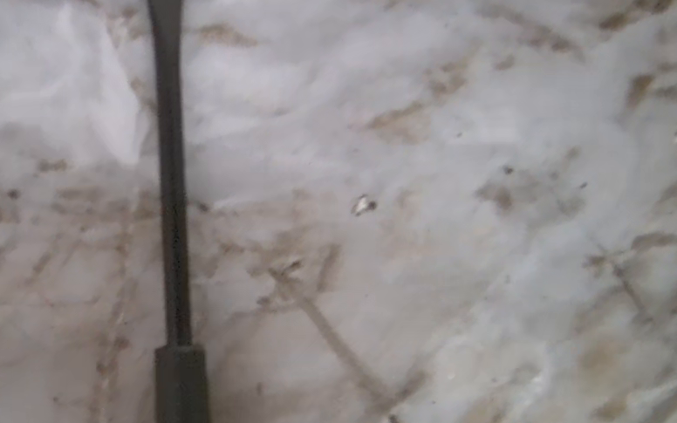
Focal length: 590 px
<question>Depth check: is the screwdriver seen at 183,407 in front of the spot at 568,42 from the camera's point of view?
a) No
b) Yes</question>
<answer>b)</answer>
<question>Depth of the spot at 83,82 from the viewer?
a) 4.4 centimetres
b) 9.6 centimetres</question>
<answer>b)</answer>
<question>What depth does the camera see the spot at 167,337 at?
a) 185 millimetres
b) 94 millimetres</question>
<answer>b)</answer>
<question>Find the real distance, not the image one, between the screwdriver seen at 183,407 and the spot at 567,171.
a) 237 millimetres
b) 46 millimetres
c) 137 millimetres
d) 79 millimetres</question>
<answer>d)</answer>
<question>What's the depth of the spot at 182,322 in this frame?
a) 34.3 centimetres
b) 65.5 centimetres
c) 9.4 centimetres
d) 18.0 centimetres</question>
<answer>c)</answer>
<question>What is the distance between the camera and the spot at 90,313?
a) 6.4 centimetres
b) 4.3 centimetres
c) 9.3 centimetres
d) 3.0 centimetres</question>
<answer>c)</answer>
